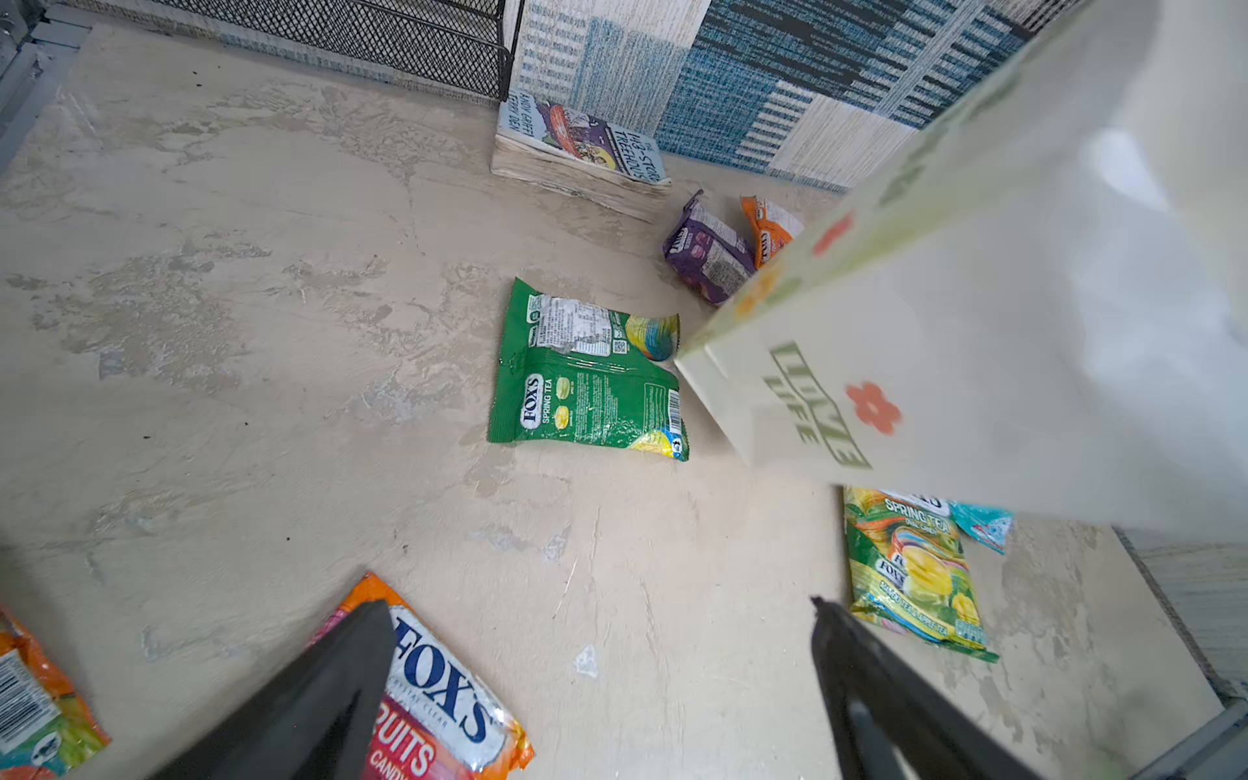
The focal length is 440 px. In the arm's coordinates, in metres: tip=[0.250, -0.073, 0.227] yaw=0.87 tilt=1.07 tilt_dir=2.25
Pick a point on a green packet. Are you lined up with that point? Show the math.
Green packet: at (587, 388)
Going straight down, the gripper lands at: (479, 662)
Gap right in the image ≈ 0.058 m
Gap up in the image ≈ 0.178 m
Image right, in the arm's axes = (cos(yaw), sin(yaw)) = (cos(0.87), sin(0.87)) = (0.645, 0.764)
Image up, in the arm's axes = (-sin(yaw), cos(yaw)) = (-0.764, 0.645)
Move = gap right · image right + gap up · image up = 0.058 · (0.645, 0.764) + 0.178 · (-0.764, 0.645) = (-0.099, 0.159) m
Target = tip + move = (0.250, -0.073) + (-0.099, 0.159) = (0.151, 0.086) m
Length of the move = √((-0.099)² + 0.159²) = 0.187 m
Lined up (within 0.02 m)? 0.187 ≥ 0.02, so no
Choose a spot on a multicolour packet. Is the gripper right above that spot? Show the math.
Multicolour packet: at (444, 735)
Going straight down, the gripper lands at: (479, 662)
Gap right in the image ≈ -0.017 m
Gap up in the image ≈ -0.030 m
Image right, in the arm's axes = (cos(yaw), sin(yaw)) = (cos(0.87), sin(0.87)) = (0.645, 0.764)
Image up, in the arm's axes = (-sin(yaw), cos(yaw)) = (-0.764, 0.645)
Move = gap right · image right + gap up · image up = -0.017 · (0.645, 0.764) + (-0.030) · (-0.764, 0.645) = (0.012, -0.032) m
Target = tip + move = (0.250, -0.073) + (0.012, -0.032) = (0.262, -0.105) m
Length of the move = √(0.012² + (-0.032)²) = 0.034 m
Lined up (within 0.02 m)? 0.034 ≥ 0.02, so no
